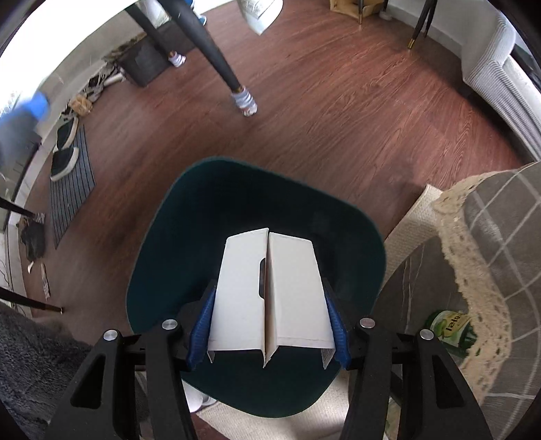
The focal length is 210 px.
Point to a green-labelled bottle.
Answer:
(447, 326)

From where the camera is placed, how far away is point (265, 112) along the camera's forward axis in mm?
553

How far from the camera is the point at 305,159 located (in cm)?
50.3

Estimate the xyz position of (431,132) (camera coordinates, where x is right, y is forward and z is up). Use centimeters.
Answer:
(50.6, 48.2, 28.1)

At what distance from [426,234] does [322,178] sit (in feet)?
0.94

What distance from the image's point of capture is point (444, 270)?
27.7 centimetres

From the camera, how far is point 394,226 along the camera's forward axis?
0.44 m

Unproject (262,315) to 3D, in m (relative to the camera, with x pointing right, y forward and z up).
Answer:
(-0.003, 0.089, -0.043)

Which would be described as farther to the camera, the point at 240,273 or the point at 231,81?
the point at 231,81

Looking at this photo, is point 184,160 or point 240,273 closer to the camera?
point 240,273

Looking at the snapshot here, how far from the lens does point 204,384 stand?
15.4 centimetres

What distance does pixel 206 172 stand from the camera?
0.704 feet

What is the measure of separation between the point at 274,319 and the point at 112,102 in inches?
47.04

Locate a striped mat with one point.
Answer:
[76,190]

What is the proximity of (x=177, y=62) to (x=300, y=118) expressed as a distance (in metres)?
0.65

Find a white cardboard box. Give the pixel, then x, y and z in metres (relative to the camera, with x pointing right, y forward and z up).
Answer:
(268, 291), at (-0.001, 0.103, -0.036)

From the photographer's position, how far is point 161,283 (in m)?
0.23

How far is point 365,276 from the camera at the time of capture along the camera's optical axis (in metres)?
0.19

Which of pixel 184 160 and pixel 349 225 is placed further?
pixel 184 160
